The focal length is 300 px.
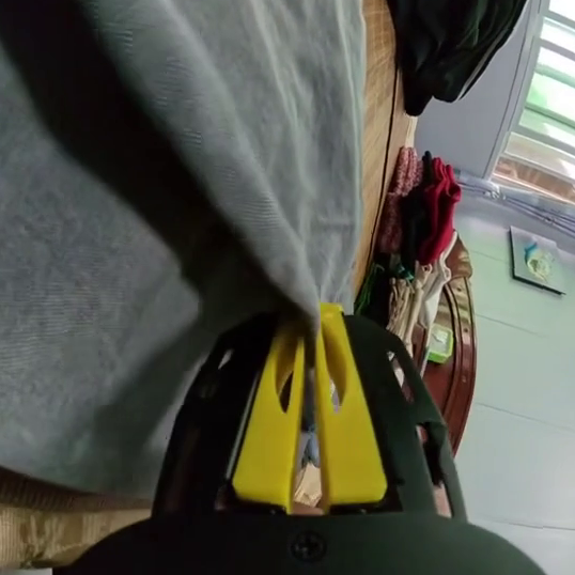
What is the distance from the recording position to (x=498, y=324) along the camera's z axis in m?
2.056

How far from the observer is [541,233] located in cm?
255.2

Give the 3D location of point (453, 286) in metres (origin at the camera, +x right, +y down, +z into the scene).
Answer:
(1.320, -0.020, 2.181)

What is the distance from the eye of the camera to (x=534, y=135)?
83.71 inches

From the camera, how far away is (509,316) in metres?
2.077

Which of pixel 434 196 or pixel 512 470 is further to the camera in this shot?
pixel 512 470

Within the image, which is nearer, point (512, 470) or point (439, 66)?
point (439, 66)

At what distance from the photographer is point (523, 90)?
1778 mm

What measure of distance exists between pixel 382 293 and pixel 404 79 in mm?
825

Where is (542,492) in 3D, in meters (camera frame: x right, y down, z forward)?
(1.676, 1.331, 1.237)

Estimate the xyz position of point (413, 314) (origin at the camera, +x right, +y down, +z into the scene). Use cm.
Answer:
(51.2, 10.7, 116.1)

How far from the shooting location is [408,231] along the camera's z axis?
3.935ft

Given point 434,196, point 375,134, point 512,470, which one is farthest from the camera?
point 512,470

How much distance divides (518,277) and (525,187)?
3.709 ft

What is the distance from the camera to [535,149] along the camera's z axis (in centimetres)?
223.3

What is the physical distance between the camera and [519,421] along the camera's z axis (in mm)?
1571

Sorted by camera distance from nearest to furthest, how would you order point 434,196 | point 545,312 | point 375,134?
1. point 375,134
2. point 434,196
3. point 545,312

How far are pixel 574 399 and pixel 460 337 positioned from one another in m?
1.150

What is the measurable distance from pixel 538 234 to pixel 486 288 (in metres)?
1.185

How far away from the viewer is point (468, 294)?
215.0cm

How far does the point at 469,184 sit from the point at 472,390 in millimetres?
2085

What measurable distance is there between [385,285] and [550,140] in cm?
273.7

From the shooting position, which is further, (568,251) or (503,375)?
(568,251)
